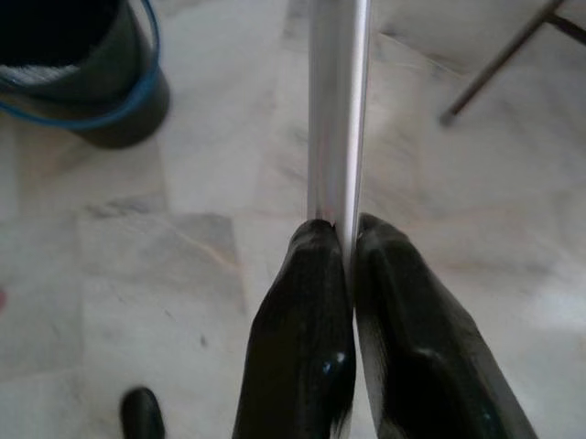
Q: I'm wondering how far the flat silver strip at column 340, row 109 is from the spot at column 117, row 318.
A: 79.1 cm
Q: Distance of the spot at column 528, row 251 from the lens?
A: 84.6 cm
Q: Between the spot at column 117, row 318 and the flat silver strip at column 340, row 109, what's closest to the camera?
A: the flat silver strip at column 340, row 109
